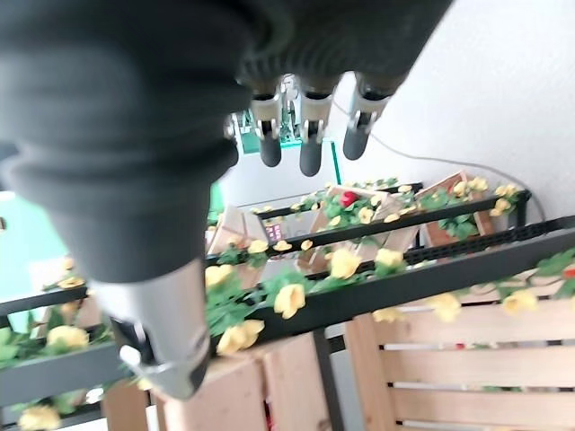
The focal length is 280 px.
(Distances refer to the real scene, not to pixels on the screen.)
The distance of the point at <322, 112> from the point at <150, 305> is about 5 inches.
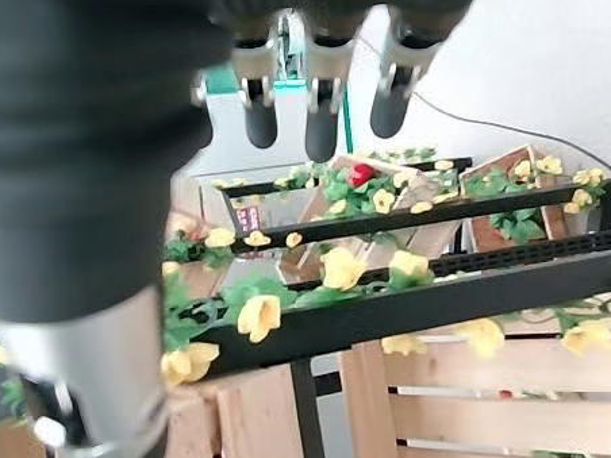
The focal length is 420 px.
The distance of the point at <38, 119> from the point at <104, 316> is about 1 inch.
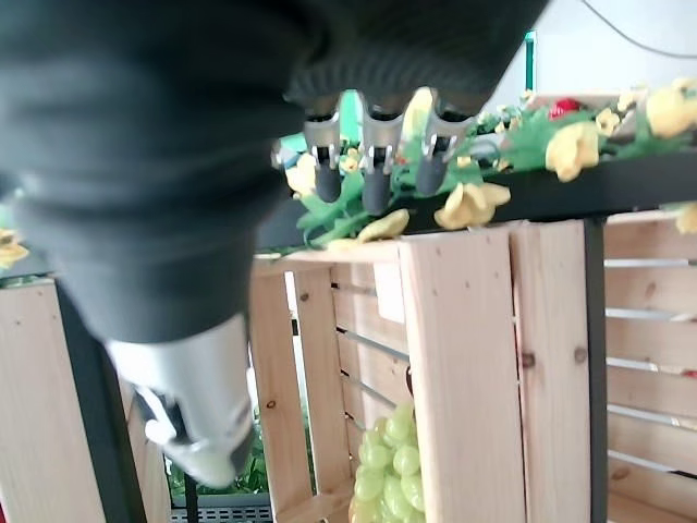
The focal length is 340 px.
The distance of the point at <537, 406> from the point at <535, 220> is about 4 inches.
